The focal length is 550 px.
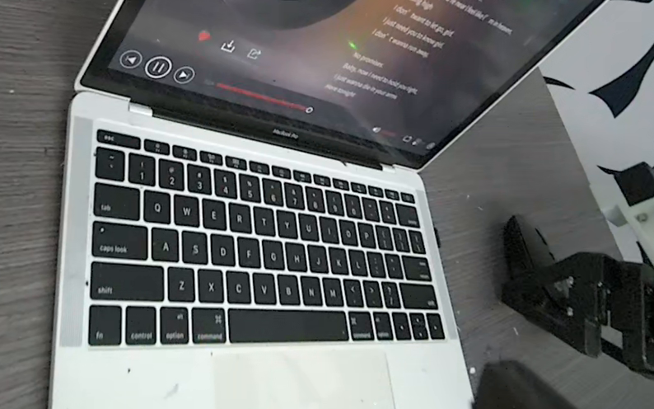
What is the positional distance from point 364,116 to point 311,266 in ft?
0.34

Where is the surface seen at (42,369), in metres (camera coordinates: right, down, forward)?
(-0.123, 0.067, 0.237)

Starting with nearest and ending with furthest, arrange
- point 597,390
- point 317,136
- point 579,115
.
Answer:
point 317,136 → point 597,390 → point 579,115

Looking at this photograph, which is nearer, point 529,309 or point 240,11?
point 240,11

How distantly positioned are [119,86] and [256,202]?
11.4cm

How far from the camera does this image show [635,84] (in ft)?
2.71

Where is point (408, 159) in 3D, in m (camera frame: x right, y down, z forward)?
(0.062, -0.037, 0.470)

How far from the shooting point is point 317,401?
1.144 feet

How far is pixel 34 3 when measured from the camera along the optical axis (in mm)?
269

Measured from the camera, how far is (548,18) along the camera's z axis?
389 millimetres

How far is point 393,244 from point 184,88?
20.9cm

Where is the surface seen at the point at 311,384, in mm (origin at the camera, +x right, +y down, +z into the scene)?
(-12, 94, 349)

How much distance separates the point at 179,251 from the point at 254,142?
95 mm

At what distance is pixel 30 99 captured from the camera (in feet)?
0.84

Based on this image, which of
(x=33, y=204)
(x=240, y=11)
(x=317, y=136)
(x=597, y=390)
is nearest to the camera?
(x=33, y=204)

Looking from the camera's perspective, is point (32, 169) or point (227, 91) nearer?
point (32, 169)

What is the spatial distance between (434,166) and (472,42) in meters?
0.17

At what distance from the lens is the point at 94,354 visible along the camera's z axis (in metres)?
0.25

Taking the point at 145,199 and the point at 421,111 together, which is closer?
the point at 145,199

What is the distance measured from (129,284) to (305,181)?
6.05 inches

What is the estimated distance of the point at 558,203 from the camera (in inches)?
27.55

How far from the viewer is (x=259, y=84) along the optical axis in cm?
32.5

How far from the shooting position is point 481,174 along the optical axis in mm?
590
